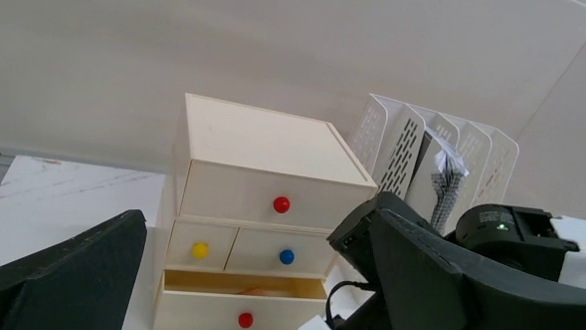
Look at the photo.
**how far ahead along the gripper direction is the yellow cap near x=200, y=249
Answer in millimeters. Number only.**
138

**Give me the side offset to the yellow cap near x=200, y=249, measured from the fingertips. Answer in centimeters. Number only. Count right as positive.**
-7.6

